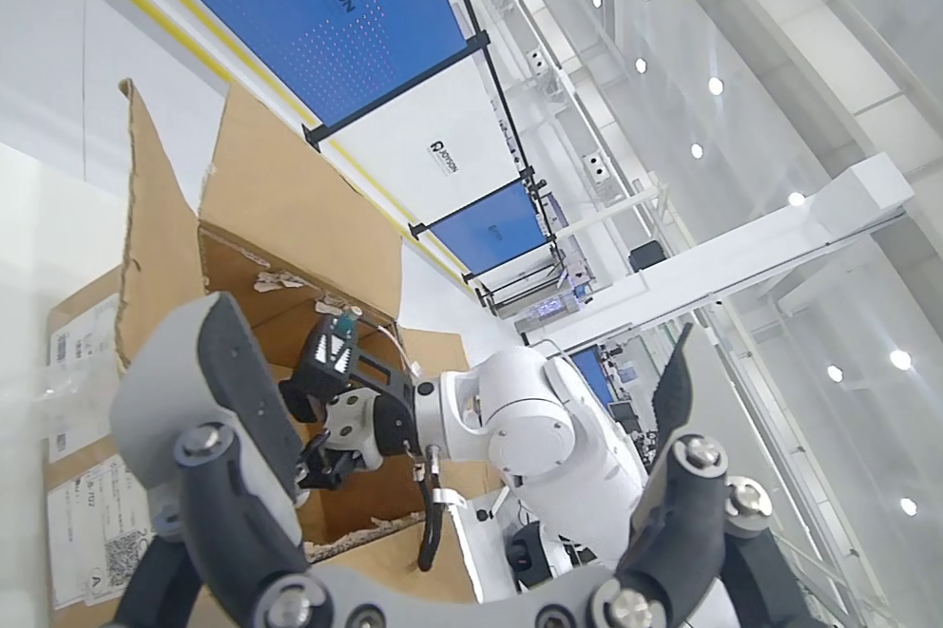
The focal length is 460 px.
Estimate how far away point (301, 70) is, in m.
2.246
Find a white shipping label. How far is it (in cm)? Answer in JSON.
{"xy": [98, 522], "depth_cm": 27.3}
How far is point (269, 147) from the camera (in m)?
0.388
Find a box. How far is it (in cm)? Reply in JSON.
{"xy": [280, 233], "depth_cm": 39.2}
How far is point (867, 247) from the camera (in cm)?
611.9
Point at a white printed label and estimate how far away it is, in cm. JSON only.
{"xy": [82, 348], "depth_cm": 31.6}
